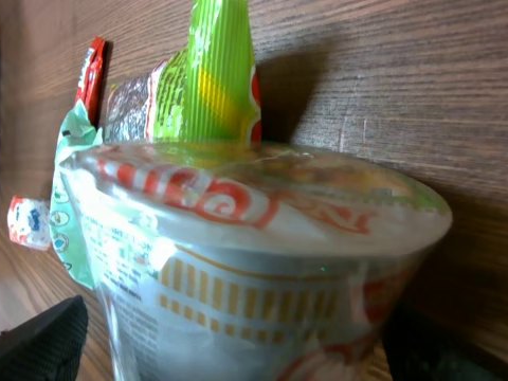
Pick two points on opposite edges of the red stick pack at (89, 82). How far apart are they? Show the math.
True span ~ 6.1 cm
Edge pixels: (86, 110), (94, 39)
Apparent span = sqrt((94 - 86)**2 + (110 - 39)**2) = 71 px
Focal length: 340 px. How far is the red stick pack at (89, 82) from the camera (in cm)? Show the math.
Distance = focal length * true span / apparent span = 340 * 6.1 / 71 = 29.2 cm
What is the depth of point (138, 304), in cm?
6.8
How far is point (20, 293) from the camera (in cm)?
46.7
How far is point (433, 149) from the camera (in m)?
0.109
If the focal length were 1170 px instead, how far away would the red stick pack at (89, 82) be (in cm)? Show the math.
Distance = focal length * true span / apparent span = 1170 * 6.1 / 71 = 100.5 cm
